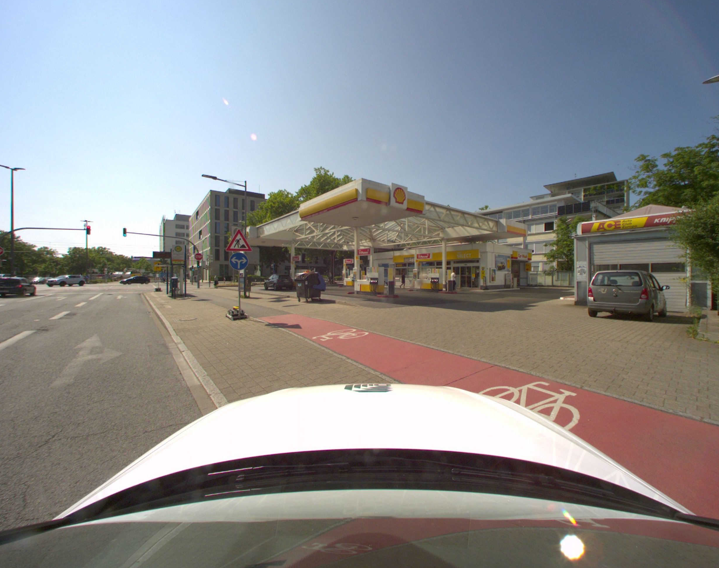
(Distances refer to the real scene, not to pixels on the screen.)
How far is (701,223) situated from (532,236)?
37017mm

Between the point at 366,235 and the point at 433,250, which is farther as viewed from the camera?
the point at 366,235

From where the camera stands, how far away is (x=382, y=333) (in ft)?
22.7

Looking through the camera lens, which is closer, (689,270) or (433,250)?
(689,270)

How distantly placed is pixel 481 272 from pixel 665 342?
21238mm

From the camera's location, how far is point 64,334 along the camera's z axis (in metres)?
7.79

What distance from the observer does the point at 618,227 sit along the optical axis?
48.9ft

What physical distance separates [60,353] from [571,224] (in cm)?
4163

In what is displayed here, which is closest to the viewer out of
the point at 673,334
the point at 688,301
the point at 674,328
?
the point at 673,334

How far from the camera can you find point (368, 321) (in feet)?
28.5

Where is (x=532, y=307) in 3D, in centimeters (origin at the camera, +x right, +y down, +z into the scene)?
(770, 102, 1256)

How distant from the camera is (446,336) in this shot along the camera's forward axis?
6.42 m

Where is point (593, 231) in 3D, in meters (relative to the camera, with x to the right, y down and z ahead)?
(13.23, -2.95, 15.75)

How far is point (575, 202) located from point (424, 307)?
41327 mm

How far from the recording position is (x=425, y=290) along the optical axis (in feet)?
80.0

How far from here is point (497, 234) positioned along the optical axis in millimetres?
25250

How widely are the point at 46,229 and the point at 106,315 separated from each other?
84.8ft

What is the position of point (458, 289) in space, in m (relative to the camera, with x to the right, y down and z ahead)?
(9.54, 0.47, 27.11)

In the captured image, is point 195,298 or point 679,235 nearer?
point 679,235

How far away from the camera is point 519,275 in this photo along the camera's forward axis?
32915 mm

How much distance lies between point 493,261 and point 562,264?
13.8m

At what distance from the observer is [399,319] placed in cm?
882

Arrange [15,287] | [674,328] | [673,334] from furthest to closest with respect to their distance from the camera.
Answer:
1. [15,287]
2. [674,328]
3. [673,334]
